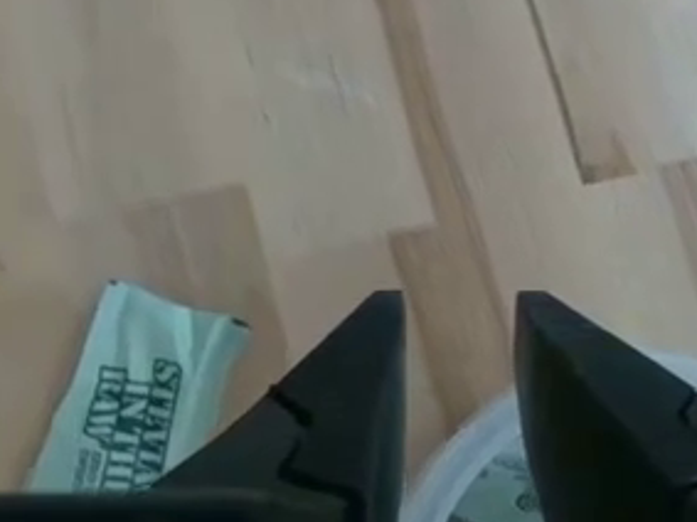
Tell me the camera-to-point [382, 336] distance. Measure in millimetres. 91
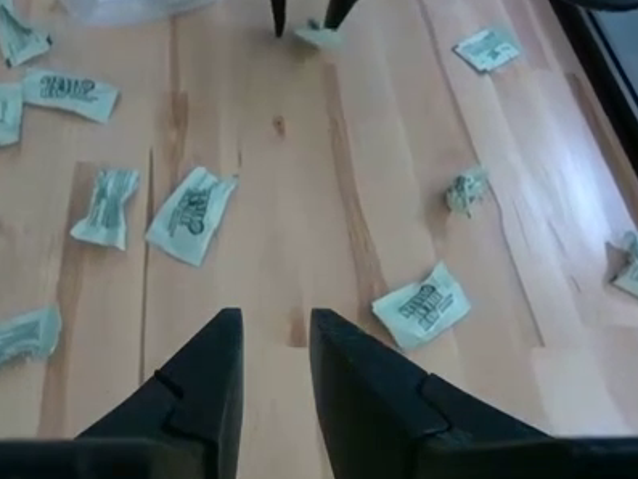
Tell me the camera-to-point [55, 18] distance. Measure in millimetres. 340
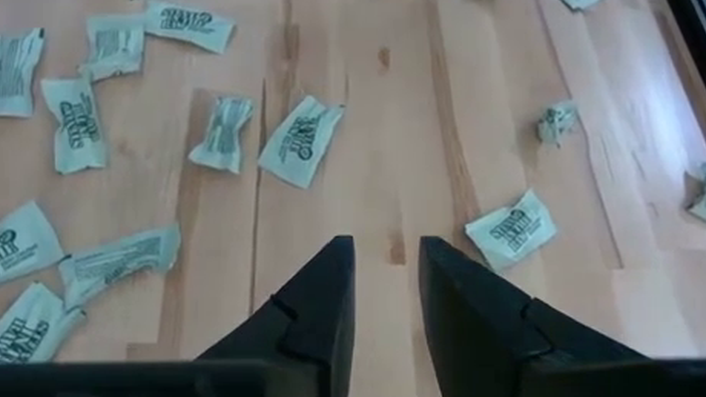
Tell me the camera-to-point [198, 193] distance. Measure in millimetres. 283
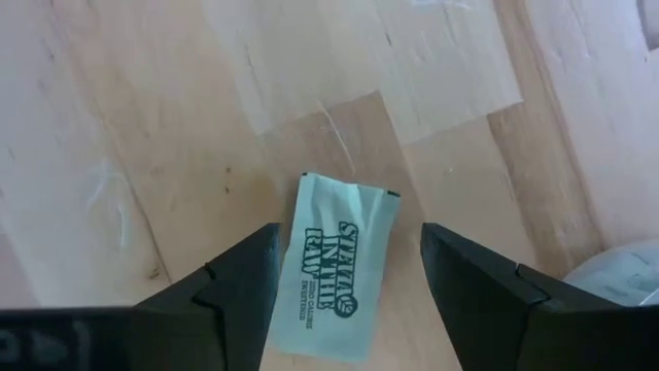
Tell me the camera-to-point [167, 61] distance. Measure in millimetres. 106
